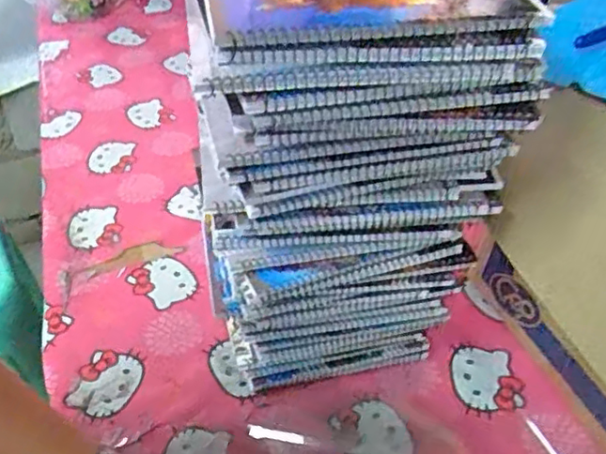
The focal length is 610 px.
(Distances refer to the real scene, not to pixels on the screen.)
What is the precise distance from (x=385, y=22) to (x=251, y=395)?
0.41m

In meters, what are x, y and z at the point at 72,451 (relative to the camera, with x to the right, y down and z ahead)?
(-0.156, 0.152, 0.388)

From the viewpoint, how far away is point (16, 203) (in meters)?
1.49

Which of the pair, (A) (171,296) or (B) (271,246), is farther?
(A) (171,296)

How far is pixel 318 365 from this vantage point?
63.9 cm

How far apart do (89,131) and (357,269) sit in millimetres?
609

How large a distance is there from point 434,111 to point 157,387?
414mm

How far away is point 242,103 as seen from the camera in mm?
382

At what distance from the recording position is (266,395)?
0.64 m

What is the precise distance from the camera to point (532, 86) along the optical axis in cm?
42.3

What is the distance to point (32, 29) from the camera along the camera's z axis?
1.26 metres

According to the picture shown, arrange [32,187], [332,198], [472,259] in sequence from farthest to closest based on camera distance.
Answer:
[32,187] → [472,259] → [332,198]

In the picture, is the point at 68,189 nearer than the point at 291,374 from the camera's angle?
No

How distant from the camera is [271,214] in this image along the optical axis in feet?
1.53

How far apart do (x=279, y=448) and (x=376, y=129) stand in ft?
1.12

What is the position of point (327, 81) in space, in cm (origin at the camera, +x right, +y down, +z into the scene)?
(1.3, -8.9, 38.6)

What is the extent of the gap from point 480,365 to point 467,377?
0.076ft

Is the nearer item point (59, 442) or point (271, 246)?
point (59, 442)

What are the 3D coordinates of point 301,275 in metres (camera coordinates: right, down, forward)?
(-0.004, 0.041, 0.514)

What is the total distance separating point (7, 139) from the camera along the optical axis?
4.830 ft

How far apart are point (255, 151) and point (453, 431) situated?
0.37 m

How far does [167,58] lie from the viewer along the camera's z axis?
3.704 feet

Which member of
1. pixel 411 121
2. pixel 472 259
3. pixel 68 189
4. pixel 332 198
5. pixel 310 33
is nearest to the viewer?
pixel 310 33
